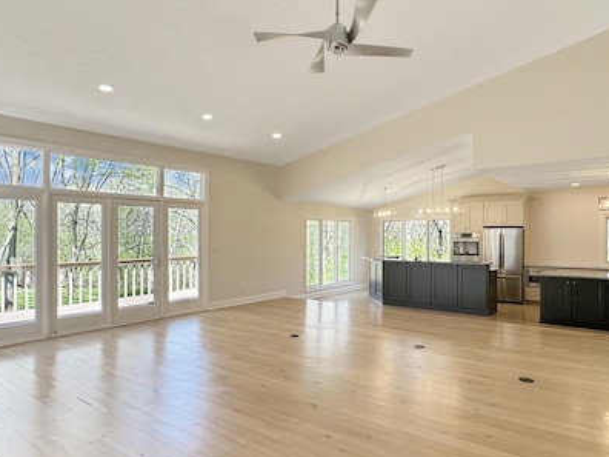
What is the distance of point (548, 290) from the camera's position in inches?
273

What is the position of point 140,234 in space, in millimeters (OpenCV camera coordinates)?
(-2775, 144, 7361)

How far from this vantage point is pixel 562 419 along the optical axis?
10.2ft

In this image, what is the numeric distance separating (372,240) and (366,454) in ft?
35.5

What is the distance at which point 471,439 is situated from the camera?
2812 mm

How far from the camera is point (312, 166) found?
29.4 feet

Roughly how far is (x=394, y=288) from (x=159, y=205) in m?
4.99

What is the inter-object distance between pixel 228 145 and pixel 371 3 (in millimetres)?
5387

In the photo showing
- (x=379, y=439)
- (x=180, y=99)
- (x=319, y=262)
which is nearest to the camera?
(x=379, y=439)

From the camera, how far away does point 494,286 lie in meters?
8.00

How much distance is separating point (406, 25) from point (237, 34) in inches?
68.5

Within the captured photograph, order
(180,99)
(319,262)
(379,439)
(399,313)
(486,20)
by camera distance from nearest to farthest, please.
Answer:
(379,439) → (486,20) → (180,99) → (399,313) → (319,262)

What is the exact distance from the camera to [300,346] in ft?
17.9

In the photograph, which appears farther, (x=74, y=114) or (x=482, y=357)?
(x=74, y=114)

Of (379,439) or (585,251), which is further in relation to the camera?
(585,251)

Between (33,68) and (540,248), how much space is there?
9.69 meters

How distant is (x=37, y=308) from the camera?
608 cm

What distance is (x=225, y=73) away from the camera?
5203 millimetres

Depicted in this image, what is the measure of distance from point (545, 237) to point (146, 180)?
8422 millimetres

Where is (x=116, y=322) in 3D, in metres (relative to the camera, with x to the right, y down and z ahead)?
(-3.06, 1.56, 6.91)

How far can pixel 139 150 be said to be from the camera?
24.3ft

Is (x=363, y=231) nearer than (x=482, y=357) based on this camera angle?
No

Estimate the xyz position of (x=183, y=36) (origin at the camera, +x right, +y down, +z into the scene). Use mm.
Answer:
(-1161, -1842, 4379)
